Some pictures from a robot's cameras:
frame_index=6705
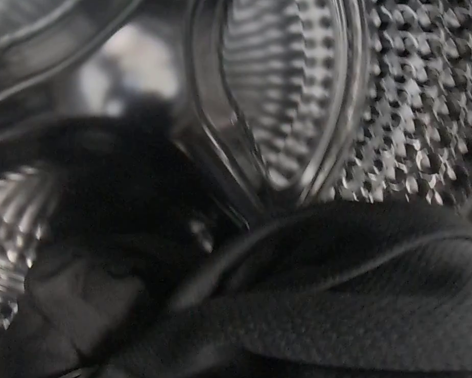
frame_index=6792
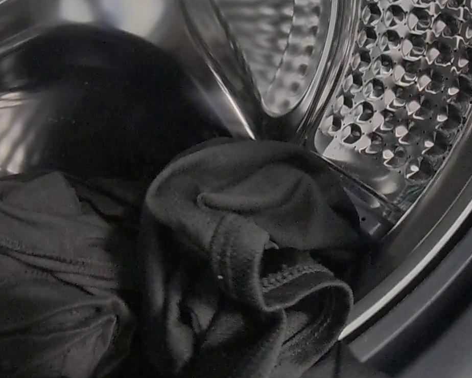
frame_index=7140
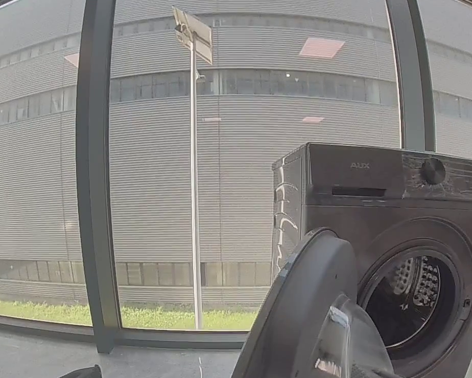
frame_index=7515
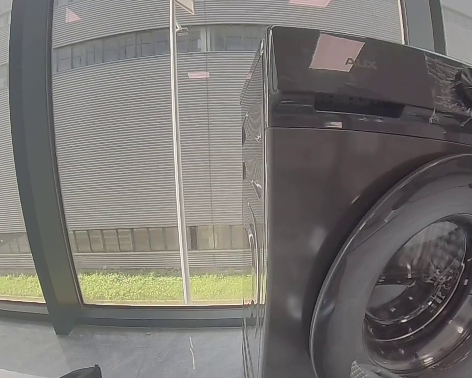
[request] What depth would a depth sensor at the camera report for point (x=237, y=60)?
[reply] It's 90.1 centimetres away.
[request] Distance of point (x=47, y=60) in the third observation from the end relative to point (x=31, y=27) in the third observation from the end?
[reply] 2.9 centimetres
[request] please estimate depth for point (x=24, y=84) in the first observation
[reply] I'd say 15.7 centimetres.
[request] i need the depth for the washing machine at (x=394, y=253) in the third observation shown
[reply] That's 52.5 centimetres.
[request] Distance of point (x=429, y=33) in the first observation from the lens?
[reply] Somewhere near 21.1 centimetres.
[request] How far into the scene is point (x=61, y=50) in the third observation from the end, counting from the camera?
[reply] 17.3 centimetres from the camera.
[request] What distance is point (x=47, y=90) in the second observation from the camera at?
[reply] Roughly 18.7 centimetres from the viewpoint.
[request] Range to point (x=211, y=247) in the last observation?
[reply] 99.1 centimetres.
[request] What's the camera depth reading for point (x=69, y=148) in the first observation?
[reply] It's 19.3 centimetres away.
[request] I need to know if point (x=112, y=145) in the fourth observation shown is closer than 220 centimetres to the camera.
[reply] Yes
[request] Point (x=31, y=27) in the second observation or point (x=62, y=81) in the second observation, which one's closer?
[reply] Point (x=31, y=27) in the second observation, by the look of it.
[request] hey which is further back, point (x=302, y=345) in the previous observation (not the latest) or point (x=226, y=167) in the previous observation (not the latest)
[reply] My answer is point (x=226, y=167) in the previous observation (not the latest).
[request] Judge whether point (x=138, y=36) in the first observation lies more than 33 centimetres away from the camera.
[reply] No
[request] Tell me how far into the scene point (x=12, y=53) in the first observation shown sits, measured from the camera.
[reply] The camera is 14.5 centimetres from point (x=12, y=53) in the first observation shown.
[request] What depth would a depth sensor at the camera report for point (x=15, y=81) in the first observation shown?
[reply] Around 15.3 centimetres.
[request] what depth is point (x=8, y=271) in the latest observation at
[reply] 94.9 centimetres or so.
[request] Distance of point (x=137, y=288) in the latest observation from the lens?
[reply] The depth is 100.3 centimetres.
